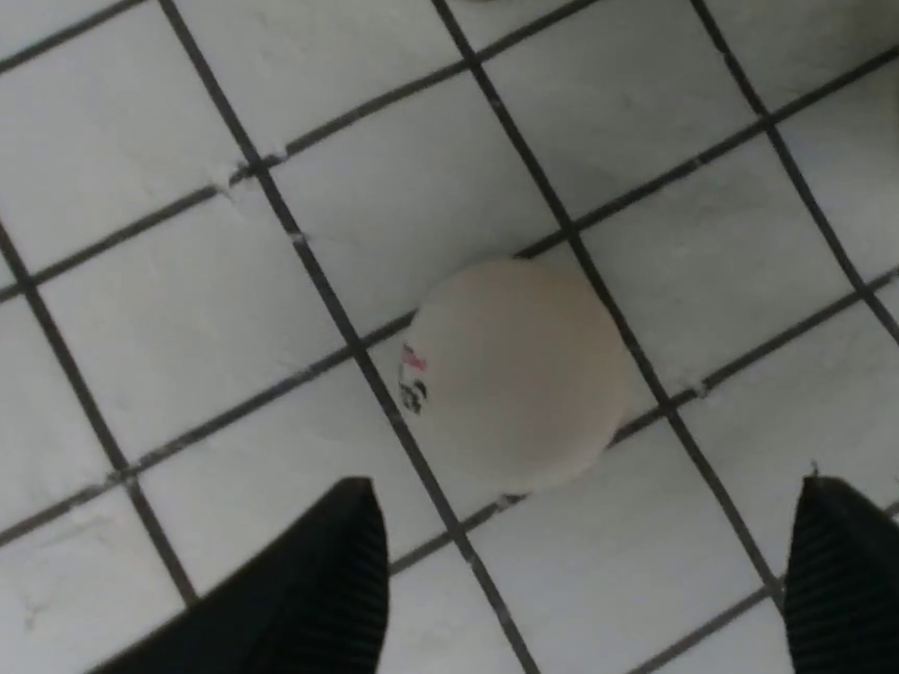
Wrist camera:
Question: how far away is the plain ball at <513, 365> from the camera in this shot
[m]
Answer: About 0.150 m

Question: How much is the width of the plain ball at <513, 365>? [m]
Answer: About 0.040 m

